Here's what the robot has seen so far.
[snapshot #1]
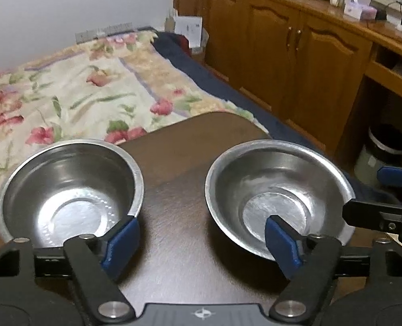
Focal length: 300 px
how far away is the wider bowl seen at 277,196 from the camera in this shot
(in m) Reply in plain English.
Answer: 0.289 metres from the camera.
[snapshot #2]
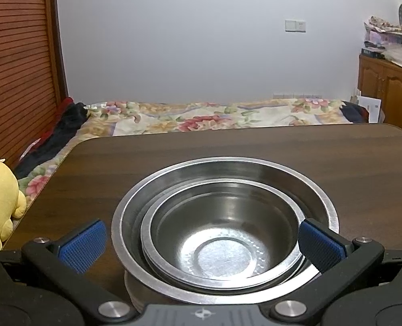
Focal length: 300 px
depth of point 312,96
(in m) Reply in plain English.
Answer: It's roughly 2.344 metres from the lens.
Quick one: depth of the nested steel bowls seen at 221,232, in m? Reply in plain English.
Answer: It's about 0.268 metres away.
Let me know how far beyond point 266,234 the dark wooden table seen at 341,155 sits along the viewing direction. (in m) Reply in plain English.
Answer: I'd say 0.215 metres.
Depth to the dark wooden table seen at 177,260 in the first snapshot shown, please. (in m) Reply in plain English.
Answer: The depth is 0.240 metres.
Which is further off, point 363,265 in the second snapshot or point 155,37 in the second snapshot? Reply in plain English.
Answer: Point 155,37 in the second snapshot is the more distant one.
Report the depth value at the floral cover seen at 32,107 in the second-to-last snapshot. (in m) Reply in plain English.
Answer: Maybe 0.865 metres.
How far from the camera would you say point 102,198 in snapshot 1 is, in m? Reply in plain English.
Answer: 0.273 metres.
